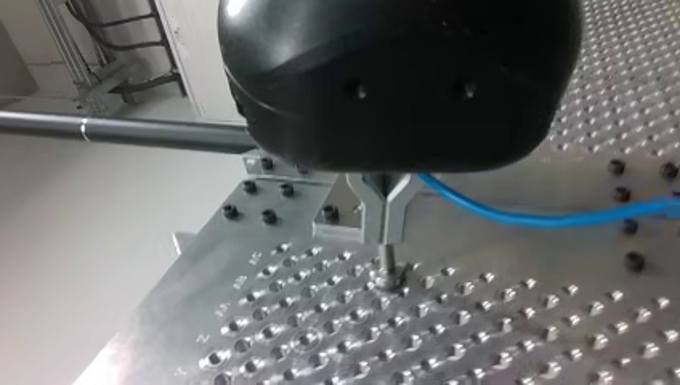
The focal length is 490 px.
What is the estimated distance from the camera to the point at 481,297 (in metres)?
0.251

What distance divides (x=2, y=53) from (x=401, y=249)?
2652mm

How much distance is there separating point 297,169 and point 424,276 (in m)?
0.145

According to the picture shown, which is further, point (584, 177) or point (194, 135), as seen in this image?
point (194, 135)

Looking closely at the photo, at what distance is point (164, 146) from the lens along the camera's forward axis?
51.6 centimetres

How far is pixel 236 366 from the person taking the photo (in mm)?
235

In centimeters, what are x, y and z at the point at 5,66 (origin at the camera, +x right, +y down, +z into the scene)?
(-158.3, -63.9, 227.8)

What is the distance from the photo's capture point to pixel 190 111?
2028mm

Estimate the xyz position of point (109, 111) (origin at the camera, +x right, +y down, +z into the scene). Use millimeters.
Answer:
(-989, -387, 2067)

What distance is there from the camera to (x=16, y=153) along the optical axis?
195.9 centimetres

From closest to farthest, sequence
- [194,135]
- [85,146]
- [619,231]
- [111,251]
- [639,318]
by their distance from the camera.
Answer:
[639,318] < [619,231] < [194,135] < [111,251] < [85,146]

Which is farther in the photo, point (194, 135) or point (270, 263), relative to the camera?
point (194, 135)

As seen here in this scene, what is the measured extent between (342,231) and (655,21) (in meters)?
0.446

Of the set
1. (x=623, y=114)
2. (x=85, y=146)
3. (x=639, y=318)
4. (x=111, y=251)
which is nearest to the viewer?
(x=639, y=318)

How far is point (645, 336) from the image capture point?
8.71 inches

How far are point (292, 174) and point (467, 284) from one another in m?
0.162

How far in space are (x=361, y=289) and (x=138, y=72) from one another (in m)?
2.145

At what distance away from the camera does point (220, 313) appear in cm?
26.4

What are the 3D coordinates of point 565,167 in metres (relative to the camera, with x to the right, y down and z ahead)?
(0.150, -0.024, 0.332)

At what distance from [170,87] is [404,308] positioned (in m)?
2.154

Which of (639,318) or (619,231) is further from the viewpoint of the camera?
(619,231)

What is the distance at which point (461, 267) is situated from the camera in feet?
0.883

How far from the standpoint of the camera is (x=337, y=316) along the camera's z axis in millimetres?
253
